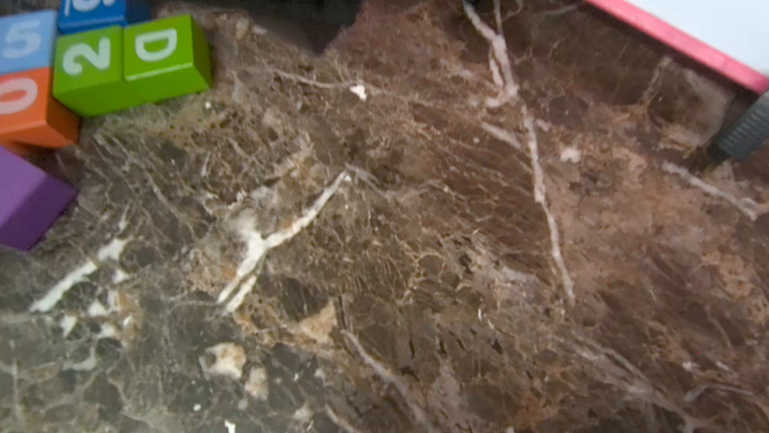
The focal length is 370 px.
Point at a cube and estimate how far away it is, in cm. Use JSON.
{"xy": [20, 115], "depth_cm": 15.3}
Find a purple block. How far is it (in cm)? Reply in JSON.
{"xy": [5, 198], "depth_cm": 14.2}
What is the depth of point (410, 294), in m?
0.15
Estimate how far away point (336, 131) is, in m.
0.17
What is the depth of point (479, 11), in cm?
19.2
